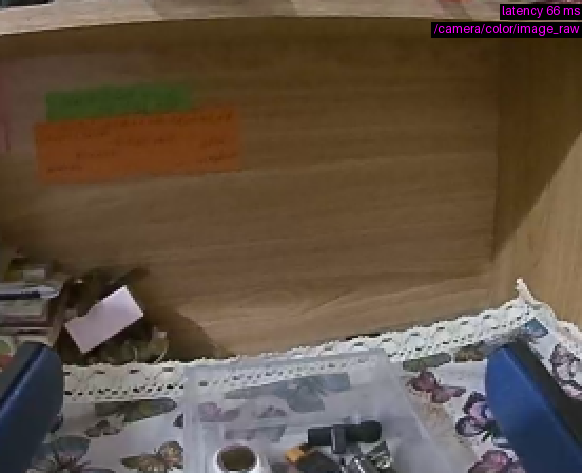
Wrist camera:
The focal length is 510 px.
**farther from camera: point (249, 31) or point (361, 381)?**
Point (361, 381)

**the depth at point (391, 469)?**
363 millimeters

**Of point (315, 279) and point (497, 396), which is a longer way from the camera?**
Point (315, 279)

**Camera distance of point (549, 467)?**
80 millimeters

